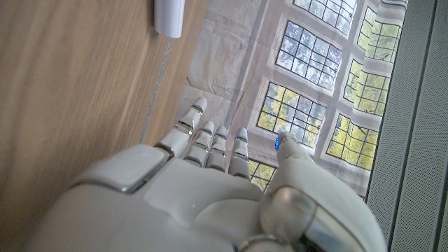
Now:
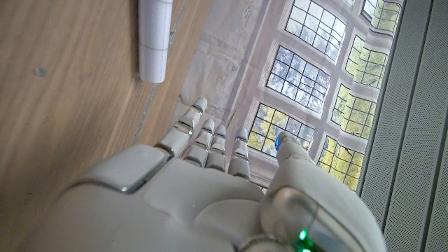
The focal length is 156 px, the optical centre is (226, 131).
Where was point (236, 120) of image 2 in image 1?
[246, 101]
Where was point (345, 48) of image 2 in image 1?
[357, 21]
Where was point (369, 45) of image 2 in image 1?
[381, 18]
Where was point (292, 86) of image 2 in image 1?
[302, 63]
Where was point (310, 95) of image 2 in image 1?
[321, 72]
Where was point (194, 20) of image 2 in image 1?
out of view
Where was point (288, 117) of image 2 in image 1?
[298, 95]
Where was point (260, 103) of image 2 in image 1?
[270, 82]
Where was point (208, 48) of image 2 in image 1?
[214, 26]
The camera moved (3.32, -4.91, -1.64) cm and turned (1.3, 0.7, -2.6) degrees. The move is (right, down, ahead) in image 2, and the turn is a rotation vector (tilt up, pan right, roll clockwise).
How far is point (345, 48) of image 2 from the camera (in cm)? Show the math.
Match in image 1: (357, 21)
Lens distortion: small, but non-square pixels can throw off triangulation
Depth ≈ 69.4 cm
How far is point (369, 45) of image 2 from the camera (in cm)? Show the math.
Match in image 1: (381, 18)
Lens distortion: small, but non-square pixels can throw off triangulation
Depth ≈ 74.5 cm
